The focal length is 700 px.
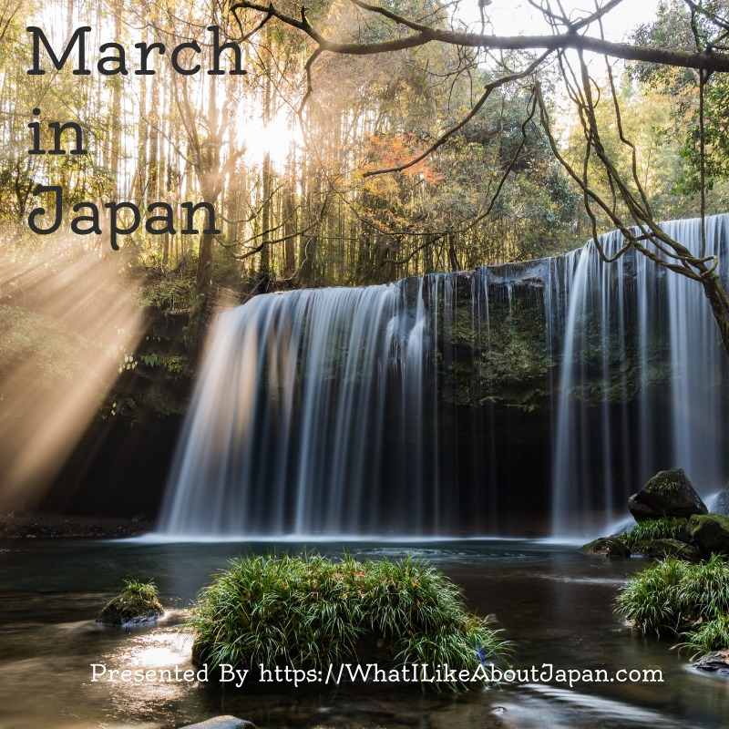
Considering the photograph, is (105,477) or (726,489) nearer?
(726,489)

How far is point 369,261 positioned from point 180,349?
7606mm

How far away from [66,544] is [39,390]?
3950 mm

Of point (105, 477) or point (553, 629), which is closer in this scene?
point (553, 629)

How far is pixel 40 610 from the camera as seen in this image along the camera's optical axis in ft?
24.9

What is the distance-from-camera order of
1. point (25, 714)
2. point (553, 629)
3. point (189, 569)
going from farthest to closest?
1. point (189, 569)
2. point (553, 629)
3. point (25, 714)

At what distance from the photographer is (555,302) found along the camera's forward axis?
1558cm

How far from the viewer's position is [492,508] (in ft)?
57.4

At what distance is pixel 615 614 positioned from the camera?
6781 mm

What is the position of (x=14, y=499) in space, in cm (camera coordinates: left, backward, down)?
(894, -1794, 345)

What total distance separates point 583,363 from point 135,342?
1113 centimetres

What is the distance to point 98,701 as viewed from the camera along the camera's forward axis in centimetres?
454

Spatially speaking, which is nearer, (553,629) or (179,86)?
(553,629)

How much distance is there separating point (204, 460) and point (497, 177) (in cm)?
1111

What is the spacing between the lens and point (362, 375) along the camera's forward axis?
17.0 meters

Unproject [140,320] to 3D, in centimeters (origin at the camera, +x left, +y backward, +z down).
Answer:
(587, -1845, -116)

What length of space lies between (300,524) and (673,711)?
13448 millimetres

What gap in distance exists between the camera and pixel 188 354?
18.5 meters

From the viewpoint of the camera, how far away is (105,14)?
727 inches

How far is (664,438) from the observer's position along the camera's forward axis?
15008 millimetres

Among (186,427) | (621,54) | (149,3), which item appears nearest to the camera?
(621,54)

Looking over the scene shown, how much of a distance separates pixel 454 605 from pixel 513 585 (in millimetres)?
3615

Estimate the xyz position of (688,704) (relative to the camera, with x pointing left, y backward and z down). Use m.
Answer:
(-2.03, -4.40, 2.13)
